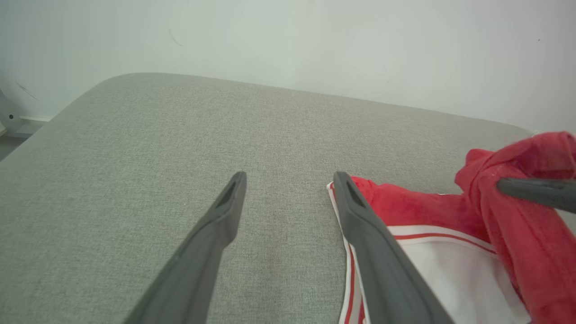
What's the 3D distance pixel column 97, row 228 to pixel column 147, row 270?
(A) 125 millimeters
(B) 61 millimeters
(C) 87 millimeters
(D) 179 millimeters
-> B
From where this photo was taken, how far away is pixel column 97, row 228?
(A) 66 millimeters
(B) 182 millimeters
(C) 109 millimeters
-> B
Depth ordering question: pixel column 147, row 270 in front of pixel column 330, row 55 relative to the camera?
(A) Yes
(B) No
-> A
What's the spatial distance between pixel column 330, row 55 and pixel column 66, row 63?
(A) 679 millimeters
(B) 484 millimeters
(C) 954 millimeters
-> A
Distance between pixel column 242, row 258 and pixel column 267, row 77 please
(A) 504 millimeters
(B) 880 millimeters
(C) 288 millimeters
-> A
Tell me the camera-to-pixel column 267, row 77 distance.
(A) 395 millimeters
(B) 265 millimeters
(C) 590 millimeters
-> C
